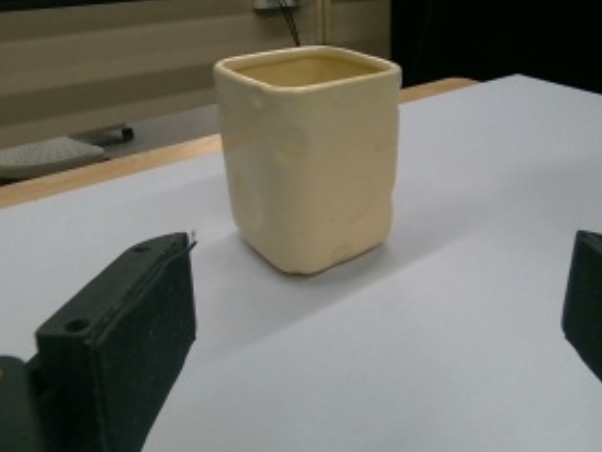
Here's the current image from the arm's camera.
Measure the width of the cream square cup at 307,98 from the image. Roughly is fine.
9 centimetres
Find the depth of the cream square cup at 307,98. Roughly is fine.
21 centimetres
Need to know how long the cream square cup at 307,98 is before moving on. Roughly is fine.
13 centimetres
